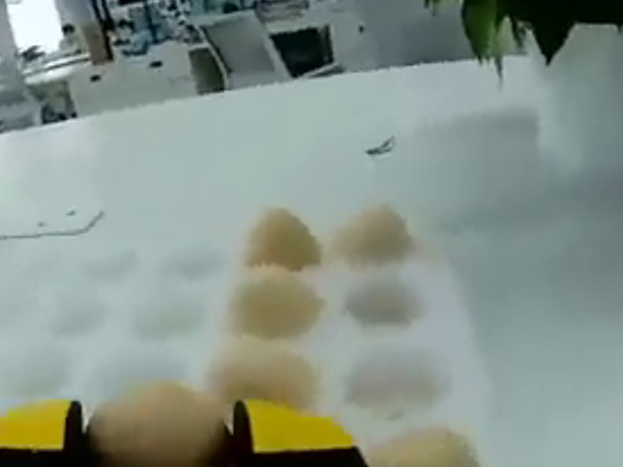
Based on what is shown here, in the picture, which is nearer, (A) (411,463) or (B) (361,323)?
(A) (411,463)

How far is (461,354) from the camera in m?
0.191

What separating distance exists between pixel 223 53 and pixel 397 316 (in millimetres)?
2155

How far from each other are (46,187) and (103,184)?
9.6cm

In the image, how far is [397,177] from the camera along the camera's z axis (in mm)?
428

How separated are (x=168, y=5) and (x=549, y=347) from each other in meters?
5.779

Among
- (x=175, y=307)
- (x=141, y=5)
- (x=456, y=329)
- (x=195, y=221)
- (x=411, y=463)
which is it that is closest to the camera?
(x=411, y=463)

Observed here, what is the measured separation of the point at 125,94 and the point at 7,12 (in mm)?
3525

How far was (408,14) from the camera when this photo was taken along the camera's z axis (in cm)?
170.4

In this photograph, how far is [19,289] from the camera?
0.846 ft

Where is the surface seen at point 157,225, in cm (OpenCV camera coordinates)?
(-13.2, -0.6, 39.8)

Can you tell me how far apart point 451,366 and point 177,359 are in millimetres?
116

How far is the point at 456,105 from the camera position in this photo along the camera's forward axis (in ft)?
1.994

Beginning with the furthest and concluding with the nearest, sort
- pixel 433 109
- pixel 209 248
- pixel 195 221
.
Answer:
pixel 433 109, pixel 195 221, pixel 209 248

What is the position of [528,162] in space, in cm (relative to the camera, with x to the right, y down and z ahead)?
(21.0, -5.9, 41.6)

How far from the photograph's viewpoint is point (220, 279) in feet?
0.834

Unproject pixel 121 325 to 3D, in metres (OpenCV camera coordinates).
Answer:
(-0.093, 0.048, 0.223)

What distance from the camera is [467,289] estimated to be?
0.273 m

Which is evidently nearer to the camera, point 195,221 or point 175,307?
point 175,307

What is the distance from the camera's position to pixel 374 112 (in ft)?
2.060

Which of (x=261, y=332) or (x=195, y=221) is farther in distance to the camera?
(x=195, y=221)

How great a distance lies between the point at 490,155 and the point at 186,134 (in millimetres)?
425

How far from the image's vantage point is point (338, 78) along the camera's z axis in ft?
2.817
